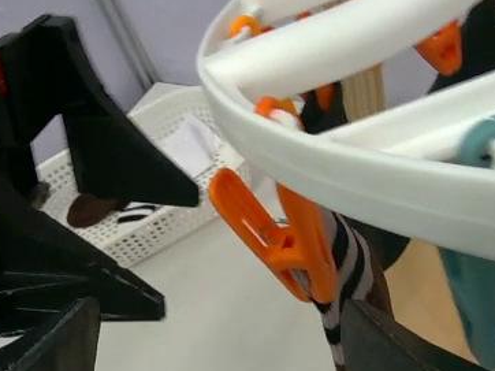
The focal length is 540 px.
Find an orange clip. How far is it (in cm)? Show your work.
Pixel: (440, 49)
Edge pixels: (429, 63), (461, 41)
Size in the image = √((461 - 429)² + (63 - 41)²) = 39 px
Physical size ≈ 2.0 cm
Depth = focal length · physical size / size in the image = 540 · 2.0 / 39 = 27.7 cm
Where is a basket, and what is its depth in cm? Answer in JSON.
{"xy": [127, 242], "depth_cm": 71.2}
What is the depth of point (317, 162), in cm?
11.9
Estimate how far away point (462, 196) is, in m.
0.096
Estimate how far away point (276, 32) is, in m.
0.166
